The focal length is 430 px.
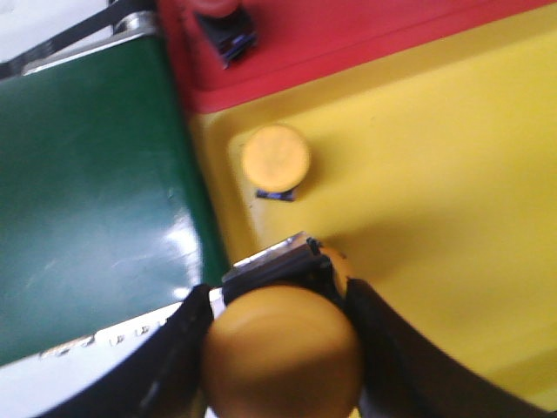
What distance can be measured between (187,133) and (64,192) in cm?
7.6

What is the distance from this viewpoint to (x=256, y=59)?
0.318 metres

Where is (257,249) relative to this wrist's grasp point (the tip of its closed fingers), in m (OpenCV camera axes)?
(-0.016, 0.004, 0.189)

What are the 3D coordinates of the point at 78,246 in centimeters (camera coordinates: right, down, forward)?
(-11.0, 2.6, 24.1)

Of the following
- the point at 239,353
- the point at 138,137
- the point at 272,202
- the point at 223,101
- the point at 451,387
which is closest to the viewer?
the point at 451,387

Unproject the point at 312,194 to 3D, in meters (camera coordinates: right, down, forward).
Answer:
(0.027, -0.003, 0.309)

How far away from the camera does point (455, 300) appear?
11.88 inches

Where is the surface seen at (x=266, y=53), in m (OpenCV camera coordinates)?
(-0.007, -0.108, 0.319)

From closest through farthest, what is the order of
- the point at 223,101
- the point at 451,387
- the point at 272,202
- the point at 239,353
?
the point at 451,387 < the point at 239,353 < the point at 223,101 < the point at 272,202

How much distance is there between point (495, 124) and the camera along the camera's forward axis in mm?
312

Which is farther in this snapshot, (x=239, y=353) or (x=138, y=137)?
(x=138, y=137)

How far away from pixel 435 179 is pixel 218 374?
258 mm

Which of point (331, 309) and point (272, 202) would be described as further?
point (272, 202)

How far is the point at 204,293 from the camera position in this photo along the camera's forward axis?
4.16 inches

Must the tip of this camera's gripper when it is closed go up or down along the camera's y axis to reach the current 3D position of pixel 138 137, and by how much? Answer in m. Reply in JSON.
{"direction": "up", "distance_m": 0.067}

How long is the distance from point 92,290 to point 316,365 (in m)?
0.186

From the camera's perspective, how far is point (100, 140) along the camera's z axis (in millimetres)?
246

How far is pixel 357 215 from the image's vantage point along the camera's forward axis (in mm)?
307

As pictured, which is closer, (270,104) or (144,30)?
(144,30)

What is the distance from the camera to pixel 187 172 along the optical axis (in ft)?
0.805

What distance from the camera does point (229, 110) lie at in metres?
0.289

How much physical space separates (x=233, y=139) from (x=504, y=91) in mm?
200

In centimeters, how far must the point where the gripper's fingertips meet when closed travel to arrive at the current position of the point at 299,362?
2.7

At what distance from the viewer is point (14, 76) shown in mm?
252

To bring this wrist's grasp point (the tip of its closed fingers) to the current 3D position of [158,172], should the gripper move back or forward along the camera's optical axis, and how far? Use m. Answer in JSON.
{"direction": "forward", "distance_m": 0.128}

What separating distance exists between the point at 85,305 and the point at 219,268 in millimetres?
76

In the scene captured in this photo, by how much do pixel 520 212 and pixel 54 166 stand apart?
0.307 m
